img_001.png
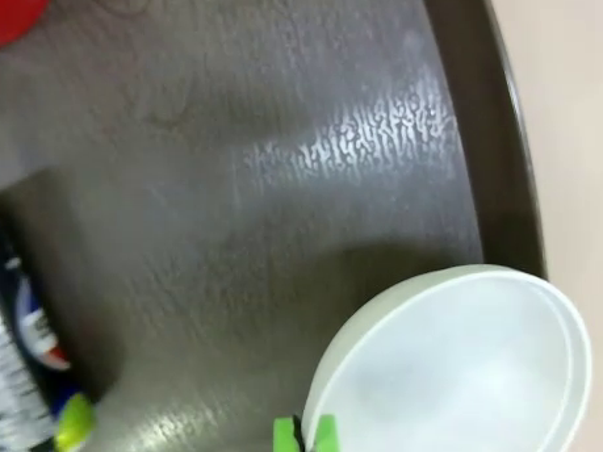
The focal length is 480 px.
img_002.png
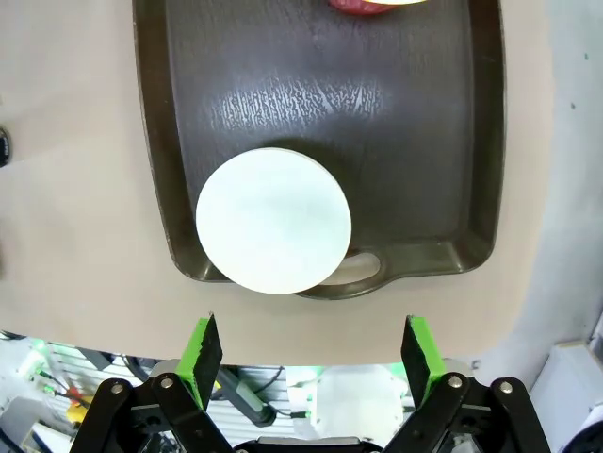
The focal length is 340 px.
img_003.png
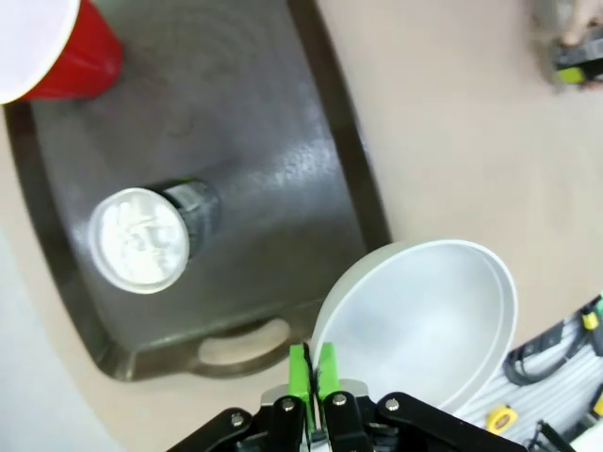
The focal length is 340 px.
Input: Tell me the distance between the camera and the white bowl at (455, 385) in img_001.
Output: Around 16.7 cm.
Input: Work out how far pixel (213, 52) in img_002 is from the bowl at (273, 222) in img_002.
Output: Around 14.5 cm.
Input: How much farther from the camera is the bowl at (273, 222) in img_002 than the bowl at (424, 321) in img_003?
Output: 6.7 cm.
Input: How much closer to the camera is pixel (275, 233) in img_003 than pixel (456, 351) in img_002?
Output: 6.8 cm.
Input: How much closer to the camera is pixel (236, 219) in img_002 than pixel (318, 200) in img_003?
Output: 4.5 cm.
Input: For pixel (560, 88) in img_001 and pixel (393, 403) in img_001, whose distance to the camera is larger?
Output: Pixel (560, 88) in img_001.
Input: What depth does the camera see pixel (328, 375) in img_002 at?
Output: Around 53.5 cm.
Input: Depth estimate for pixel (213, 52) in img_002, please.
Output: Around 24.0 cm.
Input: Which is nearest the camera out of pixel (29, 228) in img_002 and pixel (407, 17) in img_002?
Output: Pixel (407, 17) in img_002.
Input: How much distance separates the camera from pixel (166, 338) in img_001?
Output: Around 20.6 cm.
